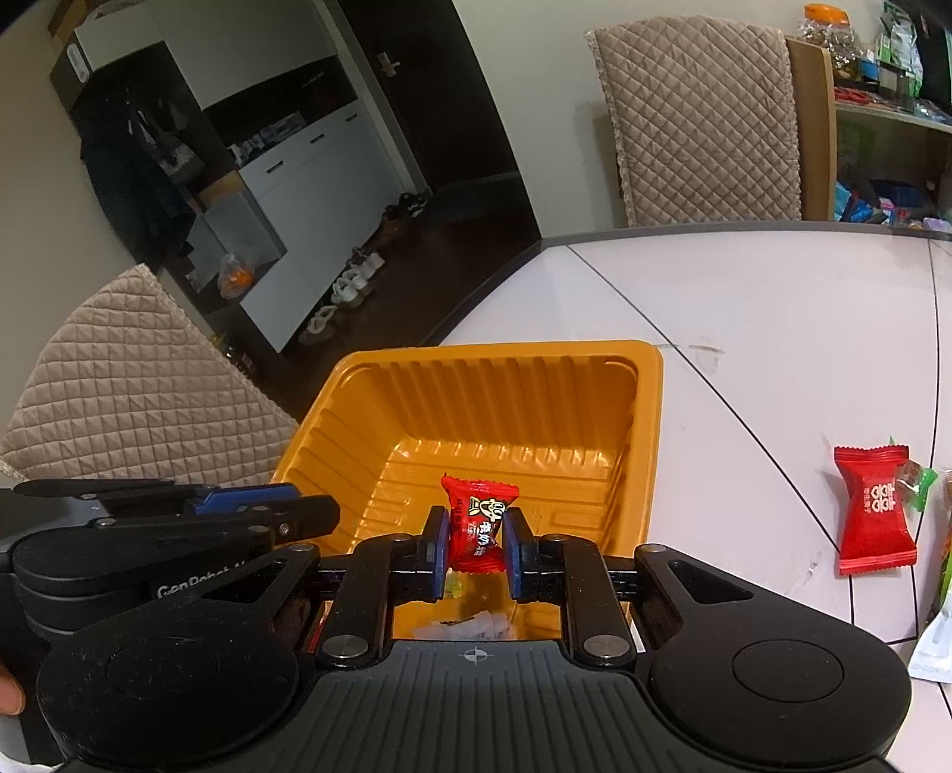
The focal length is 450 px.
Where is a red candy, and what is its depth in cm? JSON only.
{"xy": [477, 503], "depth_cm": 14.3}
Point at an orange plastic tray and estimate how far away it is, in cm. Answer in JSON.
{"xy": [563, 422], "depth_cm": 26.6}
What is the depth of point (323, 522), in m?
0.187
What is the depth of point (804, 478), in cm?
20.6
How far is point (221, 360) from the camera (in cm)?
73.2
